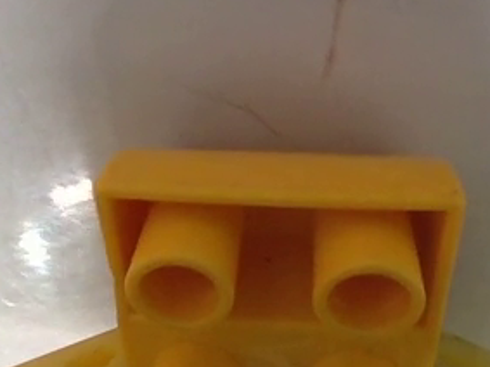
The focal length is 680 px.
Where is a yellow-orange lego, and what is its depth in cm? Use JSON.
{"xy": [281, 279], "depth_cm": 6.6}
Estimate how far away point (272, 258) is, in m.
0.067
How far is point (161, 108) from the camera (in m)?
0.077
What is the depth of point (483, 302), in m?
0.089
